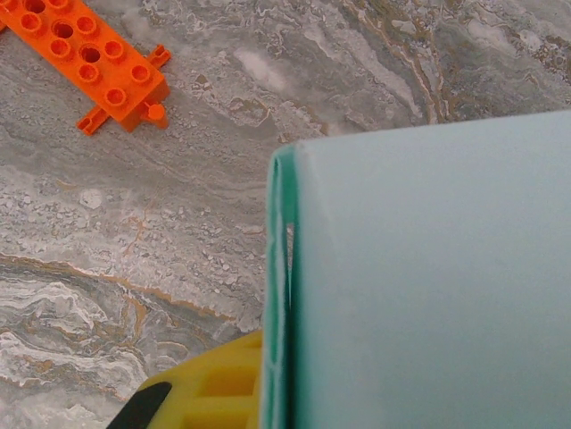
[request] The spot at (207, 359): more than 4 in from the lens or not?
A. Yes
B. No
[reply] B
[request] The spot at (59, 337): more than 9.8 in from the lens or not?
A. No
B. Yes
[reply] A
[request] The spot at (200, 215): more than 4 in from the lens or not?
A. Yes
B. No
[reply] A
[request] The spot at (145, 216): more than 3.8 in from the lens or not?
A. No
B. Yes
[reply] B
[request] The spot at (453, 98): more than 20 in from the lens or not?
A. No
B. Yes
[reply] A
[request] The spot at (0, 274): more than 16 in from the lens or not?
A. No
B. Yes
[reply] A
